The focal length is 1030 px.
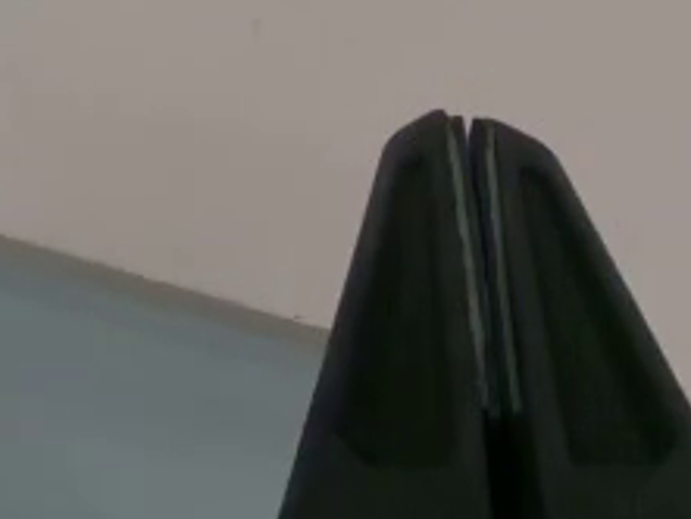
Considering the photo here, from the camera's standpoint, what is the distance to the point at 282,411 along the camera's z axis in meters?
0.426

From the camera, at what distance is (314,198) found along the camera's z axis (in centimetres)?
38.0

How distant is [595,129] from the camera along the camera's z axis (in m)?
0.393

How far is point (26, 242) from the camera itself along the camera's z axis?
0.375m

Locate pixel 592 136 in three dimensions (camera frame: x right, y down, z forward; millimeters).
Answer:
(96, -48, 391)

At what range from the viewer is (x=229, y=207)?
1.245 feet

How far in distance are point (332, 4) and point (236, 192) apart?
4.23 inches

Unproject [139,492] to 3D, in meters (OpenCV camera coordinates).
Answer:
(-0.116, 0.130, 0.596)

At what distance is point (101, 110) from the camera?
40.7cm

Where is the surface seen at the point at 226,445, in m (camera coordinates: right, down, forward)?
(-0.054, 0.084, 0.478)

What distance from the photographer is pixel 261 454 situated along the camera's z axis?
18.71 inches

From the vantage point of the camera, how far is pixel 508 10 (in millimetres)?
433

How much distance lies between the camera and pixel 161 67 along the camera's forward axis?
419 millimetres
